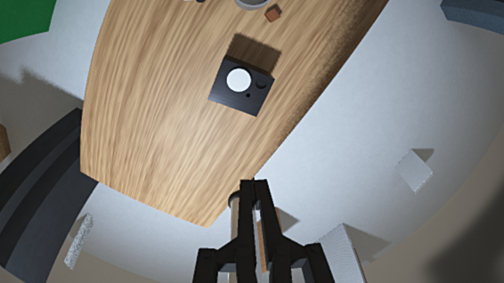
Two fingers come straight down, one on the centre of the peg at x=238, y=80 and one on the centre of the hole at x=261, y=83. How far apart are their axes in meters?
0.040 meters
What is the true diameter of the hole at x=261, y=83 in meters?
0.021 meters
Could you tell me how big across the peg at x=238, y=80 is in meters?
0.040 meters
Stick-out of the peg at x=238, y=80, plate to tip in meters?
0.007 meters
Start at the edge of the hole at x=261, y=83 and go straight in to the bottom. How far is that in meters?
0.007 meters
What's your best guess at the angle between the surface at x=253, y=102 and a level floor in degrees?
0°
